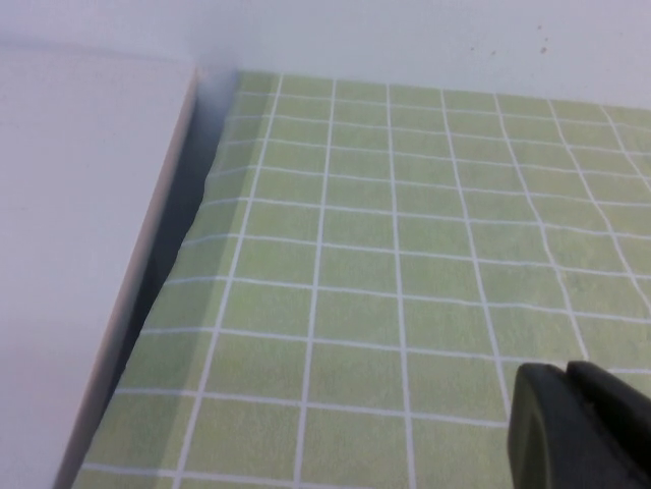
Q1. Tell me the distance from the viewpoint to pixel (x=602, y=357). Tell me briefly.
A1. The camera is 34.9 cm from pixel (x=602, y=357).

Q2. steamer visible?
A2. no

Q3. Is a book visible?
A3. no

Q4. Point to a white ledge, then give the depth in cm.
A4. (x=71, y=256), 38.0 cm

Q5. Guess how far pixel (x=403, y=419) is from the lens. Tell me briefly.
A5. Close to 30.3 cm.

